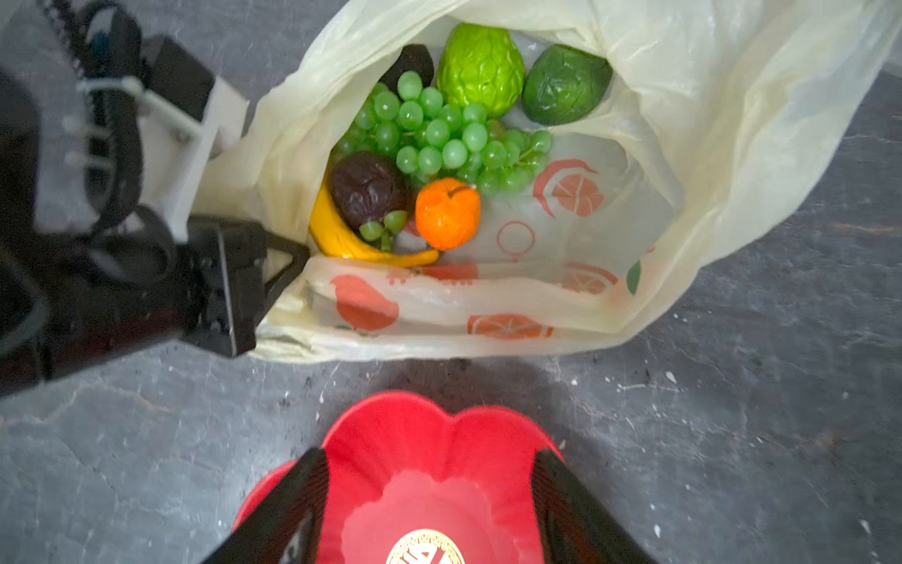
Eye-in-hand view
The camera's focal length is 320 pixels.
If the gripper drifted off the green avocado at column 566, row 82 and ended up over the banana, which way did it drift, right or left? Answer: left
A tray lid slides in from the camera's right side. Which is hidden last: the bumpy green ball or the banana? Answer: the banana
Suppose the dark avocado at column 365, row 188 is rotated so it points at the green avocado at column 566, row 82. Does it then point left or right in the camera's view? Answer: right
